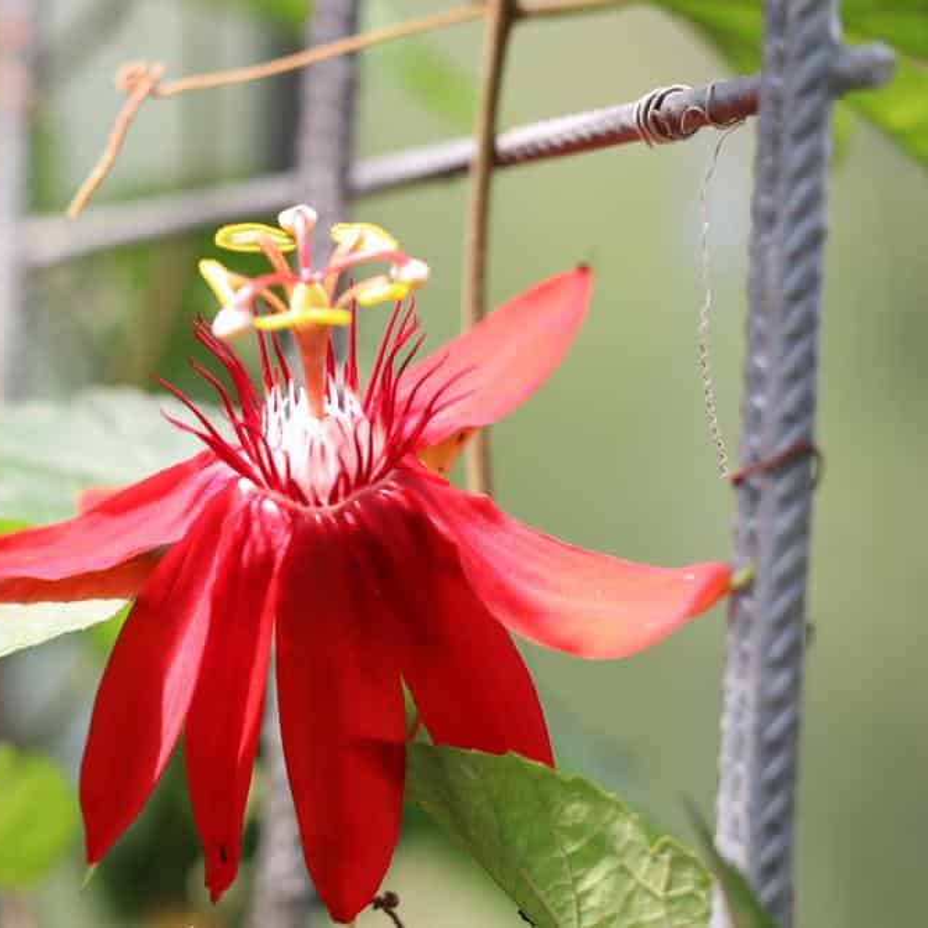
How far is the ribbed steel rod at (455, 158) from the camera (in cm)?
44.7
